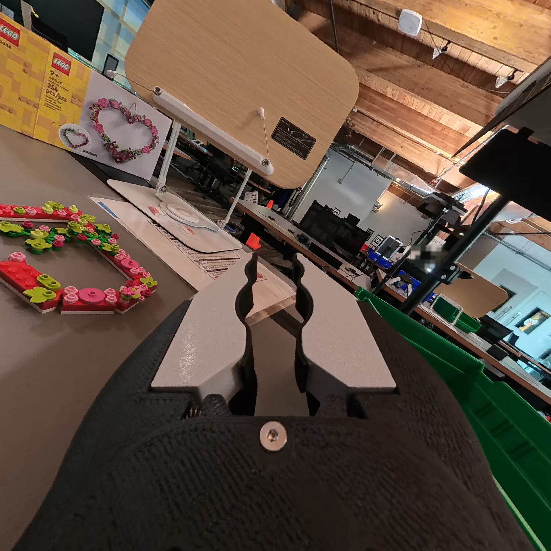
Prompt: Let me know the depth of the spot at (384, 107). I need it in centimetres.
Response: 466.8cm

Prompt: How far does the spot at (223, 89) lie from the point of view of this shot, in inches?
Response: 14.7in

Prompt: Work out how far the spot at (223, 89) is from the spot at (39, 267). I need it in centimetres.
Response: 36.5cm

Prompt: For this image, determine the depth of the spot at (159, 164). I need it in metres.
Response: 3.892m

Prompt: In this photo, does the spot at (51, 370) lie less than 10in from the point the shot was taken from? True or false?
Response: true

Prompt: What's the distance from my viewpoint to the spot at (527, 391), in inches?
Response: 51.8in

